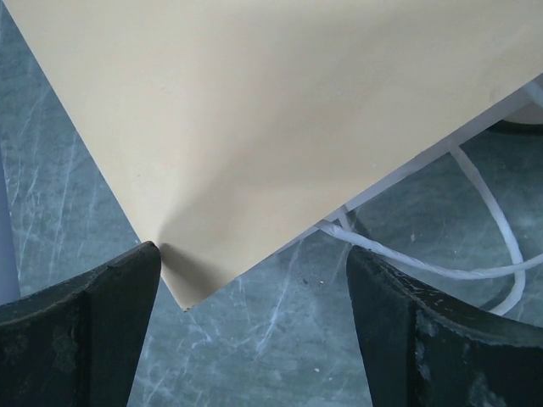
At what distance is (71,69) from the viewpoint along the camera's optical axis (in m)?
0.163

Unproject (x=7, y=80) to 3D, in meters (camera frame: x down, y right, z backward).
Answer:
(-0.123, -0.264, -0.359)

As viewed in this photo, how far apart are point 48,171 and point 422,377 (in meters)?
0.382

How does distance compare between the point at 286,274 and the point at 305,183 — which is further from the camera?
the point at 286,274

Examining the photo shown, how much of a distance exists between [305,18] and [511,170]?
0.145 metres

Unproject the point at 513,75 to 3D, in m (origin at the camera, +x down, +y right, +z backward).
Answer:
(-0.037, 0.071, -0.107)

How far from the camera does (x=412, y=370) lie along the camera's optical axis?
79 millimetres

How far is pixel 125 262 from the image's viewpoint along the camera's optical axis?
0.369ft

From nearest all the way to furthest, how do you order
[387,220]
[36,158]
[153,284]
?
[153,284], [387,220], [36,158]

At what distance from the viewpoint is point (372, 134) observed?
121 millimetres

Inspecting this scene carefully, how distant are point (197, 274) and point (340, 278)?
127mm

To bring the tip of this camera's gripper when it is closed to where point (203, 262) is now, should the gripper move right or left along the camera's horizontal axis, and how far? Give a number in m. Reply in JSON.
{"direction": "left", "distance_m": 0.019}

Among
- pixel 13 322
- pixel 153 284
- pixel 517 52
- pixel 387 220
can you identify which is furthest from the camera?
pixel 387 220

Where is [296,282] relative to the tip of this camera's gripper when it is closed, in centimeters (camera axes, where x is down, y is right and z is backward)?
(3.8, 2.6, -11.1)

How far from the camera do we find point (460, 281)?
0.215m

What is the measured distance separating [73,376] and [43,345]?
0.015 metres

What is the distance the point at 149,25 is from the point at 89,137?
0.056m

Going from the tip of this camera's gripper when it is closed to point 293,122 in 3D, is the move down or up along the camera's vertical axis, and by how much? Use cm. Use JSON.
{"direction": "up", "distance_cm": 4.7}

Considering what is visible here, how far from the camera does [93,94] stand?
0.519ft

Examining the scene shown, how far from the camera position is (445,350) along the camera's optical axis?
0.064 meters

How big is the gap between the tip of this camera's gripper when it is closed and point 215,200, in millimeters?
26

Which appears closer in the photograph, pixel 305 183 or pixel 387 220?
pixel 305 183

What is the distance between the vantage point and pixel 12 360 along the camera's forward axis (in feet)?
0.200

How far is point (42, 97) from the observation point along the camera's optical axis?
34.1cm

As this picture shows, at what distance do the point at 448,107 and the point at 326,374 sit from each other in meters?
0.214

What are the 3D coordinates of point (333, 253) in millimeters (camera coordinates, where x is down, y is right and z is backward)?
(33, 42, -245)

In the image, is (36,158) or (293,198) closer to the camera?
(293,198)
